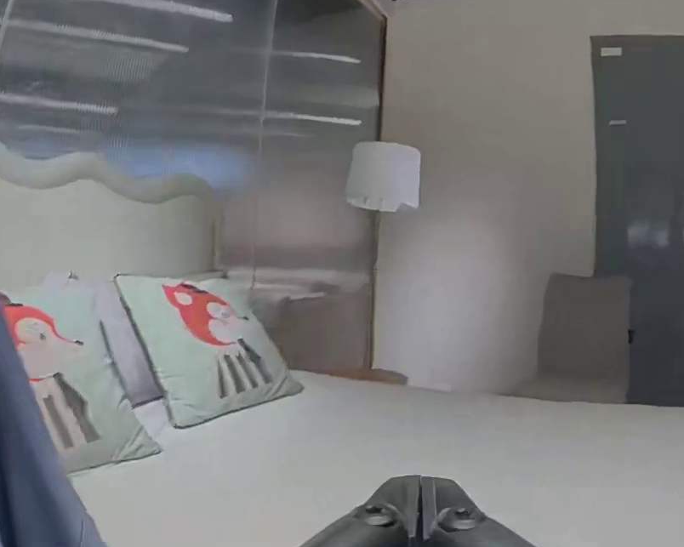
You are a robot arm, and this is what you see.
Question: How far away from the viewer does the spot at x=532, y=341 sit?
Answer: That's 264.2 cm.

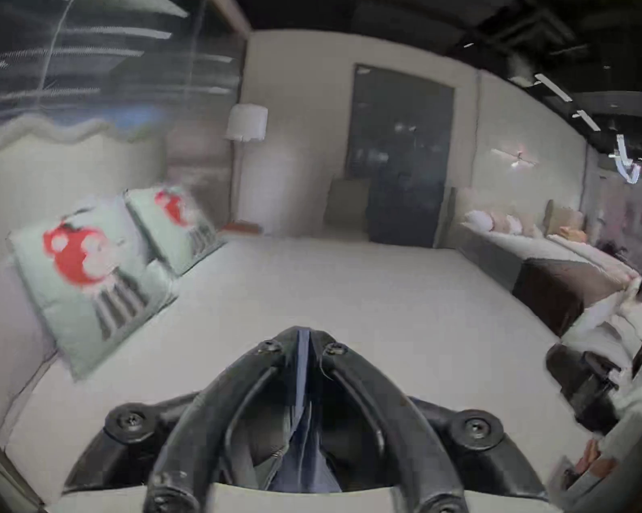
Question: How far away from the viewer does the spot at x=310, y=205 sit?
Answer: That's 279.6 cm.

